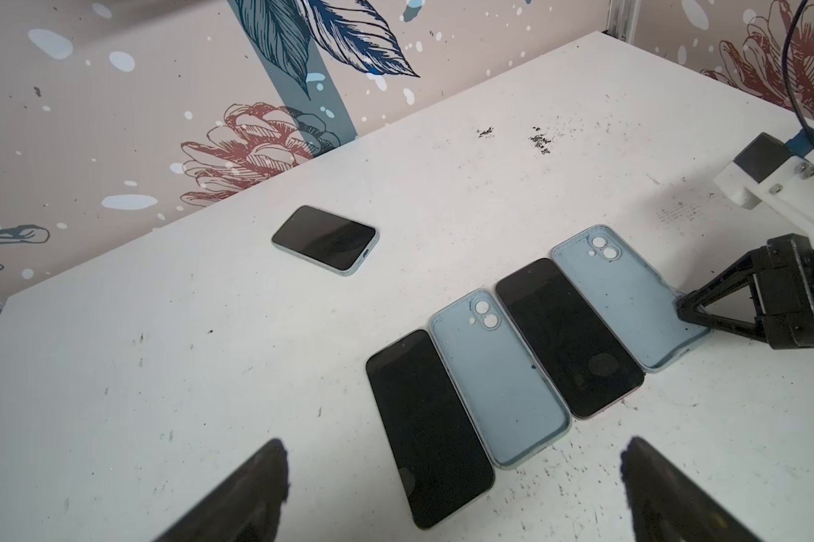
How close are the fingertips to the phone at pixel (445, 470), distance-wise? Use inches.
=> 8.1 inches
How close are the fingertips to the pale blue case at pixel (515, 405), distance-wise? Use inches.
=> 8.6 inches
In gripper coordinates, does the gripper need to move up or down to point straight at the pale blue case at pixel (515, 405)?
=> down
